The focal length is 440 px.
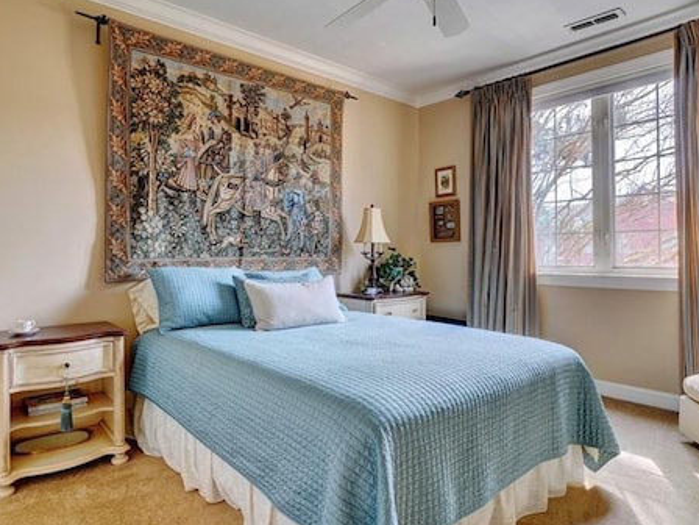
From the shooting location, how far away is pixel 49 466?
6.77 feet

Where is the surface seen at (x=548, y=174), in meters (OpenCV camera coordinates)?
(1.67, -0.75, 3.91)

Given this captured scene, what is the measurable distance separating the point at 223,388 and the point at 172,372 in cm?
50

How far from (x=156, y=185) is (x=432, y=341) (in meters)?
1.94

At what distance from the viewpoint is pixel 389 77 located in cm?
416

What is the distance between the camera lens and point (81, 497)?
77.2 inches

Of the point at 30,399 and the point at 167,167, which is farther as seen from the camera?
the point at 167,167

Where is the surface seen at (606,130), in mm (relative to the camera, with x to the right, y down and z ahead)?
(1964, -1027, 3596)

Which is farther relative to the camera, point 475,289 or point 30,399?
point 475,289

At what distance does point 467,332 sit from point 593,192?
6.47ft

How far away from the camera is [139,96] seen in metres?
2.66

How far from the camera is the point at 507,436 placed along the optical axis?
174 centimetres

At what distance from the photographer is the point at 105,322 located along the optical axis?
257 centimetres

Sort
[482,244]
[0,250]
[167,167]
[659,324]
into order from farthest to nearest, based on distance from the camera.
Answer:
[482,244] > [659,324] > [167,167] > [0,250]

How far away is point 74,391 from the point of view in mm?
2442

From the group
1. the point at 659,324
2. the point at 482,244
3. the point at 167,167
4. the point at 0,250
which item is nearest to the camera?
the point at 0,250

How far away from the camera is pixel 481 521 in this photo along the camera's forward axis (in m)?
1.67

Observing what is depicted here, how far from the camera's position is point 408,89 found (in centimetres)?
450

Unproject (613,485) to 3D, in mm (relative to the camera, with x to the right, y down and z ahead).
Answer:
(1242, 1051, 2270)

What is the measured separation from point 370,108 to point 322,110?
0.67 meters

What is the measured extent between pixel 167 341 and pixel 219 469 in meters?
0.75

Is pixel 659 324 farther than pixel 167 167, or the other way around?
pixel 659 324

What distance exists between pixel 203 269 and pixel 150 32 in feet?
5.17
